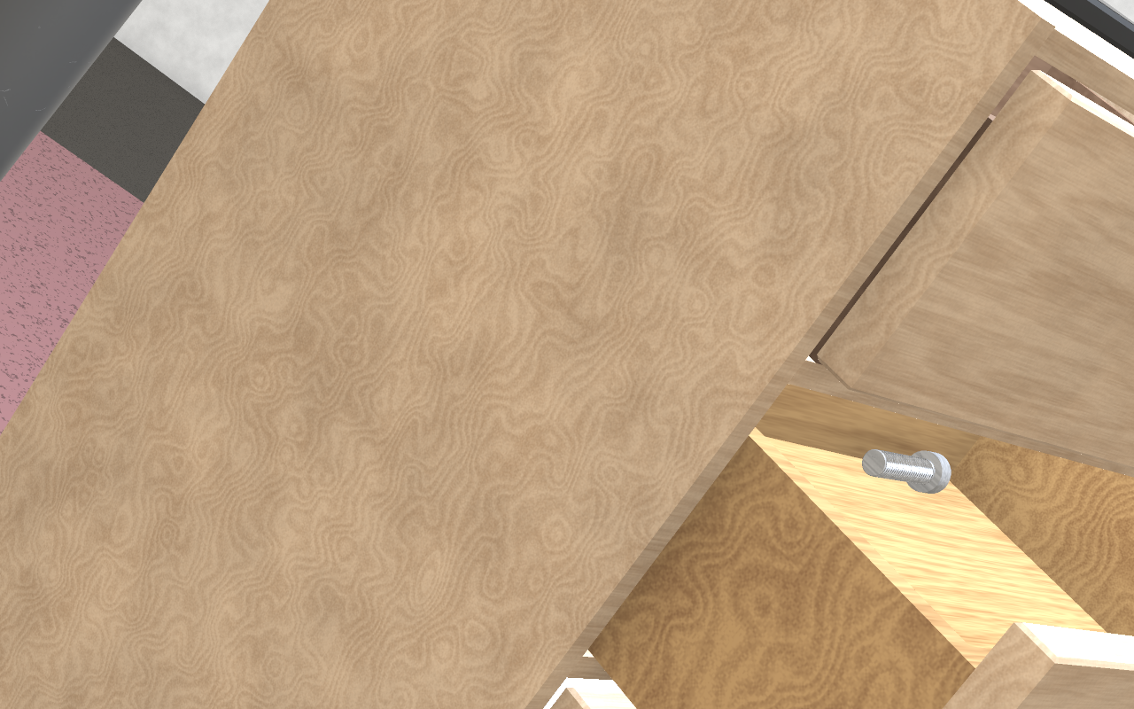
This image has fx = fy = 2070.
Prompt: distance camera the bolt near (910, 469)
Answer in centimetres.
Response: around 75 centimeters

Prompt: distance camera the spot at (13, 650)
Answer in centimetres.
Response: around 60 centimeters

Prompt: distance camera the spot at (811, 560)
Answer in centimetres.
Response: around 45 centimeters

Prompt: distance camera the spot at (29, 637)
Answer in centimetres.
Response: around 60 centimeters

